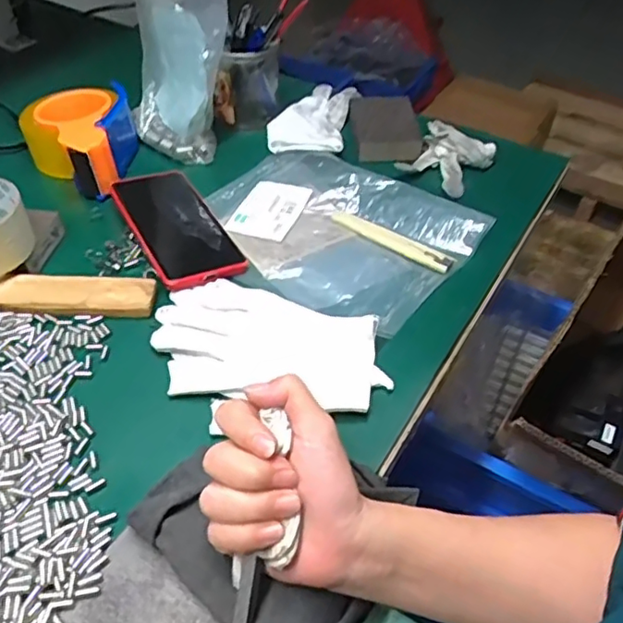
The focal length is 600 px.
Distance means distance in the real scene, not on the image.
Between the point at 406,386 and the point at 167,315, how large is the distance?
193 mm

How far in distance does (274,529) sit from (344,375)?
0.15 meters

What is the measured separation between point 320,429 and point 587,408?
46.5 cm

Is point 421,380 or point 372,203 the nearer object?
point 421,380

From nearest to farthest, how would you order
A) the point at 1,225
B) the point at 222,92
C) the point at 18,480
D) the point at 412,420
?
1. the point at 18,480
2. the point at 412,420
3. the point at 1,225
4. the point at 222,92

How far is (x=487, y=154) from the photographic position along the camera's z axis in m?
0.60

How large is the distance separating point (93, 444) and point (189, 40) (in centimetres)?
39.6

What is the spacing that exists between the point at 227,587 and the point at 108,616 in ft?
0.23

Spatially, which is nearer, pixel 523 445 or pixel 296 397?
pixel 296 397

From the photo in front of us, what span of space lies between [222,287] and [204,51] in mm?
241

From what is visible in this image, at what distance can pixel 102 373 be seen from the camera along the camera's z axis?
43.6cm

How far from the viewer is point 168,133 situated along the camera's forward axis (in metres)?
0.62

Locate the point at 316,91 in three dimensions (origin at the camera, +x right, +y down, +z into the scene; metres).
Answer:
(0.006, -0.248, 0.674)

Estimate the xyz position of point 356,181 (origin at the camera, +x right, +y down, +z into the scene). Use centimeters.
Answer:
(4.2, -12.2, 56.4)

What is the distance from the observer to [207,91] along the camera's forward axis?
0.59m

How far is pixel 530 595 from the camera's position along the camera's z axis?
338 mm

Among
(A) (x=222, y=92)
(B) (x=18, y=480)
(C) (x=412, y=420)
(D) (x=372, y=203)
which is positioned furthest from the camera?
(A) (x=222, y=92)

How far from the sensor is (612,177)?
5.583 feet

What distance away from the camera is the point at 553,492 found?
629mm

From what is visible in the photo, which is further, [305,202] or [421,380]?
[305,202]

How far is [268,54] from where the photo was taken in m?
0.61

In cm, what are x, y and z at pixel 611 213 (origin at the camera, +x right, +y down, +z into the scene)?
(79.2, -25.8, 158.4)

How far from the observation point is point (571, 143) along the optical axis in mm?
1680
